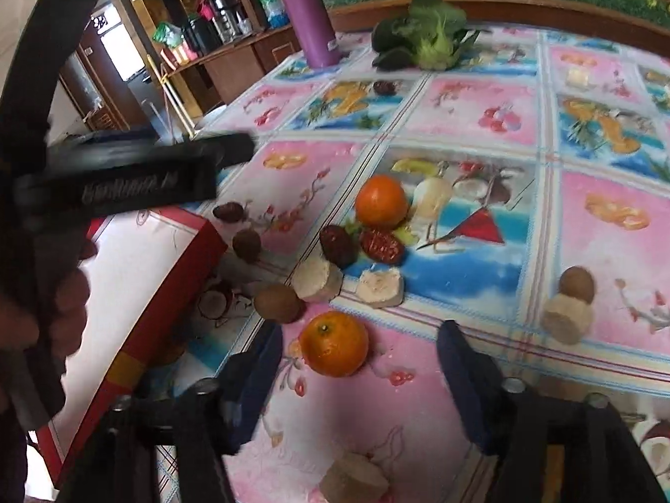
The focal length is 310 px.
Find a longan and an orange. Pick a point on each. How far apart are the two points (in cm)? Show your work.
Longan: at (577, 285), depth ≈ 12.1 cm
Orange: at (333, 344), depth ≈ 13.5 cm
Gap across the image ≈ 12.0 cm
Depth gap = 13.5 - 12.1 = 1.4 cm
Total distance = √(gap across the image² + depth gap²) = √(12.0² + 1.4²) = 12.1 cm
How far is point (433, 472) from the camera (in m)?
0.11
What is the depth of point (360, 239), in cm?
18.5
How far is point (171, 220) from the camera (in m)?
0.26
